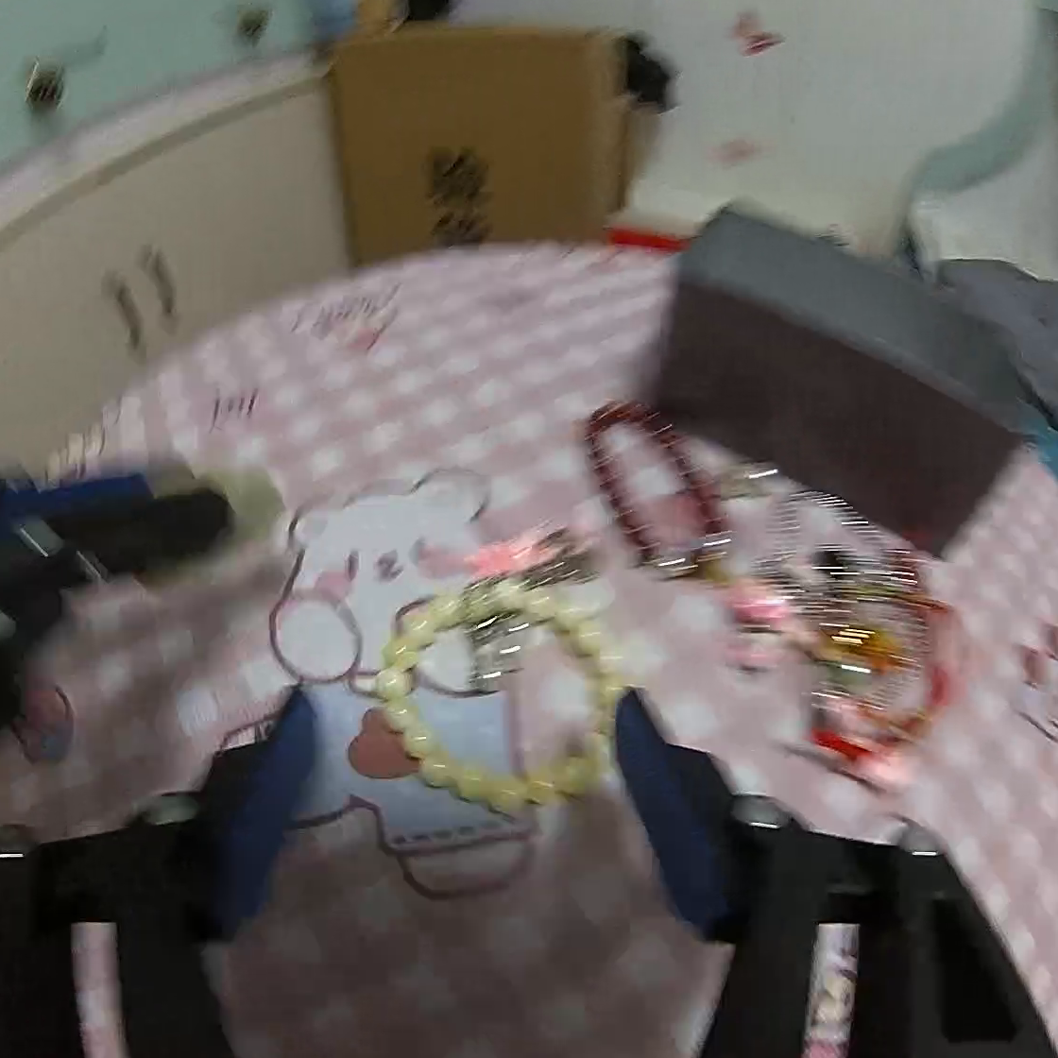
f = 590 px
Find the distance between the tall cardboard box seen at (x=471, y=137) and the camera. -> 758 mm
Find the distance between the jewelry seen at (x=498, y=597) and the camera. -> 175 mm
Find the distance between the pink-and-white checked cloth and the camera. -> 110 mm
Planning a pinch grasp: is the jewelry seen at (x=498, y=597) narrower than the 30 mm finger gap? True or false? -> false
